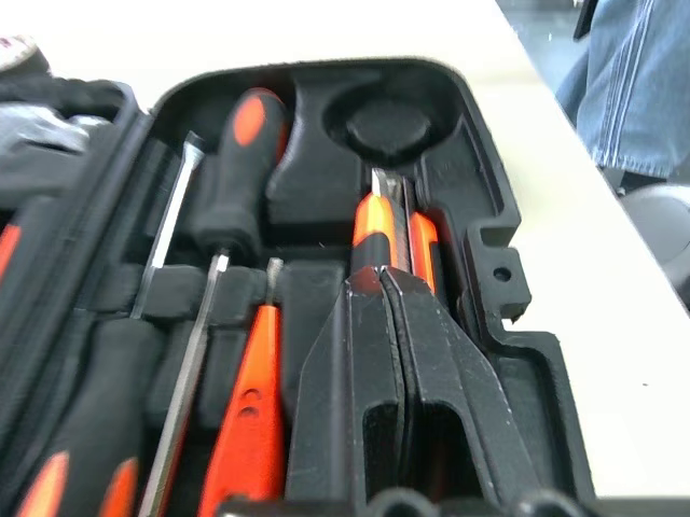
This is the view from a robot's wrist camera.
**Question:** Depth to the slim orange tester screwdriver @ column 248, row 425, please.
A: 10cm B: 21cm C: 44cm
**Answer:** A: 10cm

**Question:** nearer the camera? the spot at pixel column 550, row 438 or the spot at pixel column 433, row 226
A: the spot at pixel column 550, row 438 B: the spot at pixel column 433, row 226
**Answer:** A: the spot at pixel column 550, row 438

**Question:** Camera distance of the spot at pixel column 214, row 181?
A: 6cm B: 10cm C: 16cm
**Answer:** C: 16cm

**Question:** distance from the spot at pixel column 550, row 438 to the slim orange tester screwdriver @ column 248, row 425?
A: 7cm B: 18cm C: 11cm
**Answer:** A: 7cm

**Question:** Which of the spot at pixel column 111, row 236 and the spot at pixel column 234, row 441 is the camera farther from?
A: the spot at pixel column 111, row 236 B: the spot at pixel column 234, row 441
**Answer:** A: the spot at pixel column 111, row 236

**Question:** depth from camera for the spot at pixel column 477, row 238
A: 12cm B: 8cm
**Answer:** A: 12cm

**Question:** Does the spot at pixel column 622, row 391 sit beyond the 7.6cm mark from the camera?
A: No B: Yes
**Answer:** B: Yes

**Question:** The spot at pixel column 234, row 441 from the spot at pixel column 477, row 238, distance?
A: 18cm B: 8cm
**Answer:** B: 8cm

